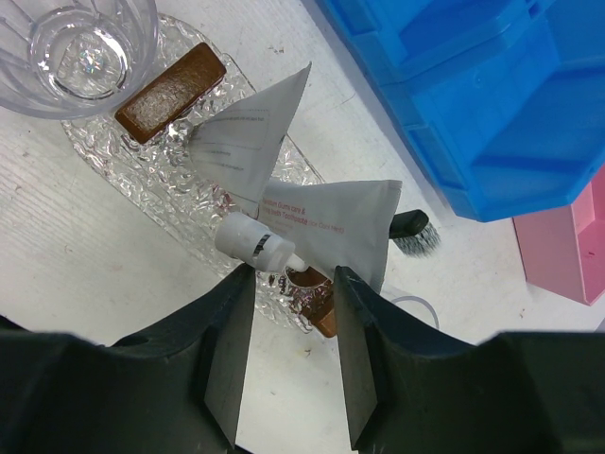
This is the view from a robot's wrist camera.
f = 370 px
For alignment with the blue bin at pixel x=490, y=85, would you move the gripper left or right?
Right.

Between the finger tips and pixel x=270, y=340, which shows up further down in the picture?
Pixel x=270, y=340.

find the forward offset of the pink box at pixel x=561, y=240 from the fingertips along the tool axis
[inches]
Approximately 6.2in.

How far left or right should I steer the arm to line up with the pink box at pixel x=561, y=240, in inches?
Right: 11.0in.

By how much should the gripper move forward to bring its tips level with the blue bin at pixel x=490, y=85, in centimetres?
Approximately 26.7cm.

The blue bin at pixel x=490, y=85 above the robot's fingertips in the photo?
Yes.

